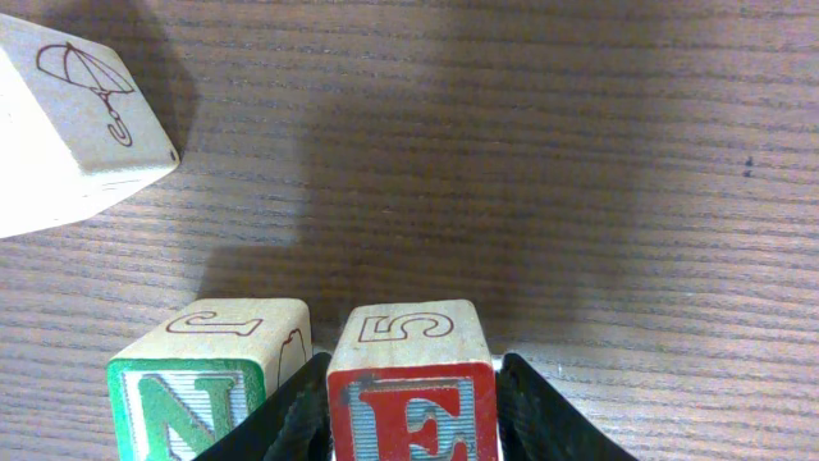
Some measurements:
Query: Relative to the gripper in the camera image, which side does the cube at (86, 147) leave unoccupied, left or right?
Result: right
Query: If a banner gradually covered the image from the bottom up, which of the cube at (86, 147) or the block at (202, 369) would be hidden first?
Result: the block
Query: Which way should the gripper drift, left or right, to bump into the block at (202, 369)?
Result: left
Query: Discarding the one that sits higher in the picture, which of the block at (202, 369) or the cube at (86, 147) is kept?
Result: the block
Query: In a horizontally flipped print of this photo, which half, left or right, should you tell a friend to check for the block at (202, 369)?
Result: right
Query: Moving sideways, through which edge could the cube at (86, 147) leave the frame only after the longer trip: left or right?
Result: right
